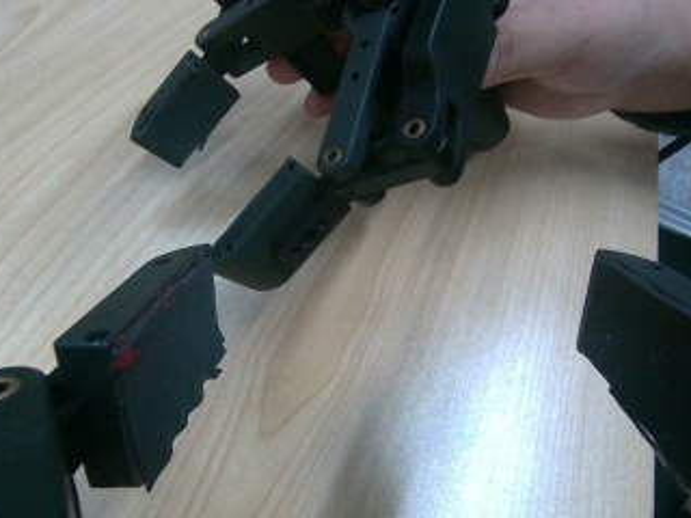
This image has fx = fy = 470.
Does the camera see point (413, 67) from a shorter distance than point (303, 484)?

yes

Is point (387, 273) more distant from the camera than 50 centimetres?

no

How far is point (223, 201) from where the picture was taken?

around 20.1 centimetres

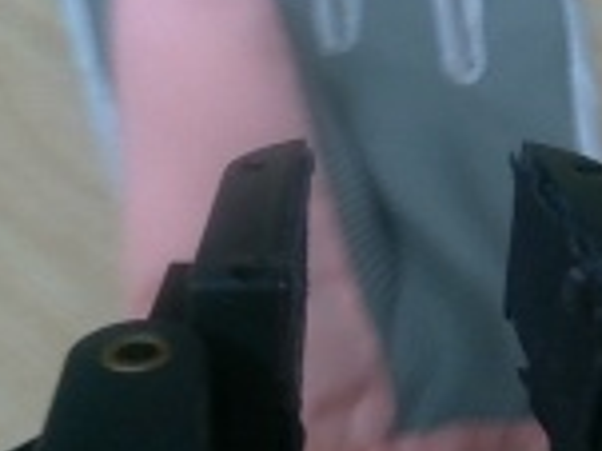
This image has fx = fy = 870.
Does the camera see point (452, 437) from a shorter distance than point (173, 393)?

no

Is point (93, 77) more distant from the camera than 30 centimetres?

no

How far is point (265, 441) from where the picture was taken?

around 7.8 centimetres

